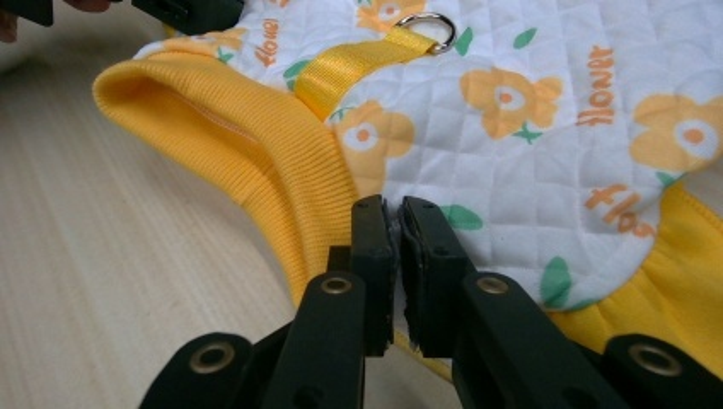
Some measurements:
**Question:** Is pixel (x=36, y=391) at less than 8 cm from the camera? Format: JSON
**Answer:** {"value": false}

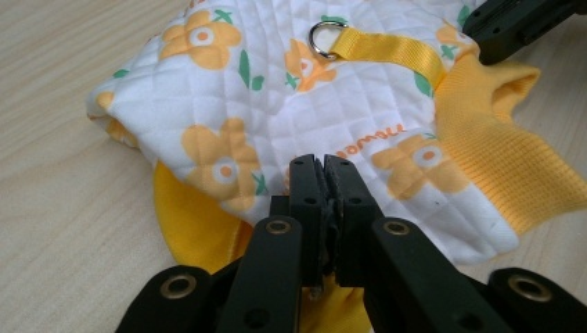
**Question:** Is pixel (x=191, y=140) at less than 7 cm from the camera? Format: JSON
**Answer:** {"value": false}

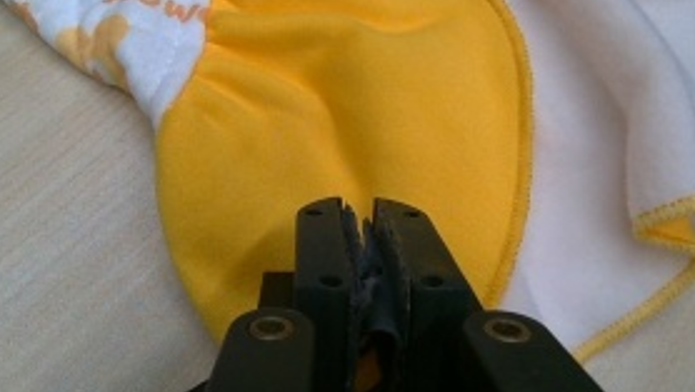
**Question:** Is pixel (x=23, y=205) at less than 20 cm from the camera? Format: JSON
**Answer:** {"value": true}

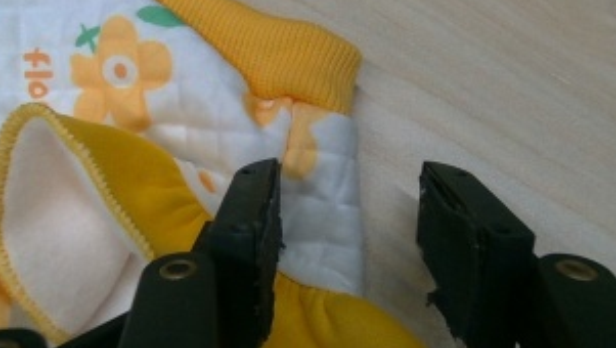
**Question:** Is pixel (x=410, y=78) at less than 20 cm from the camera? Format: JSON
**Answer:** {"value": true}

